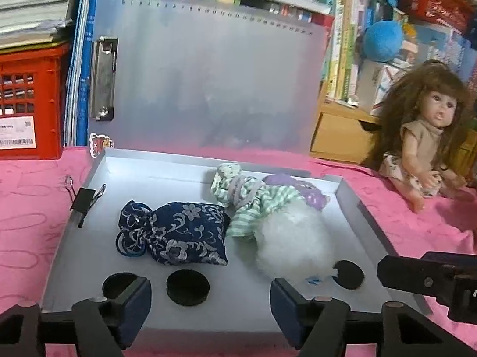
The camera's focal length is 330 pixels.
(1) If a tool must reach the navy floral drawstring pouch from the side facing the black binder clip, is that right or left, from the camera's view?
Solution: left
(2) If y increases upward from the bottom of the image, is the y of the black binder clip minus the y of the round black disc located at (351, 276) positive or negative?
Solution: positive
(3) If the black binder clip were nudged slightly to the left from the camera's view, would the black binder clip and the round black disc end up further apart or closer together?
Solution: further apart
(4) Turn this photo 90° to the right: does the round black disc end up below or above the navy floral drawstring pouch?
Solution: below
(5) In pixel coordinates where y counts downward from the top row, which of the round black disc or the black binder clip has the smaller y value?
Solution: the black binder clip
